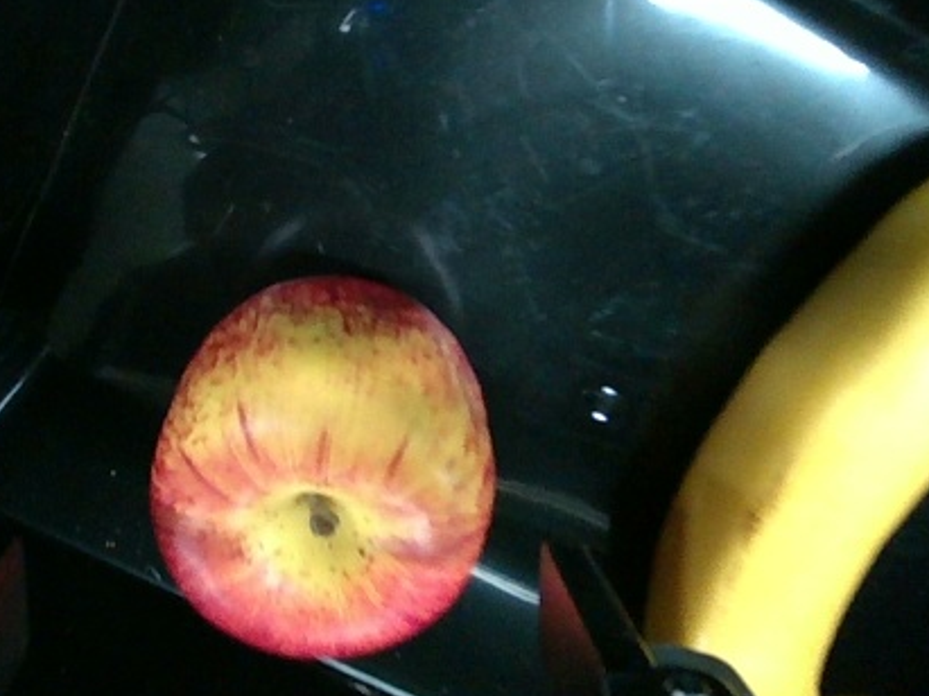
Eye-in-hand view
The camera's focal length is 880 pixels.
Where is the red-and-yellow apple at (324, 462) left-right relative to the gripper fingers, and how far?
Answer:
right: 0.8 centimeters
Forward distance along the tool axis, fingertips to the banana at (862, 484)?
1) 0.2 centimeters
2) 0.5 centimeters
3) 2.0 centimeters
4) 0.9 centimeters
Answer:
3) 2.0 centimeters
The banana at (862, 484) - right of the hand or not?
1) No
2) Yes
Answer:
2) Yes
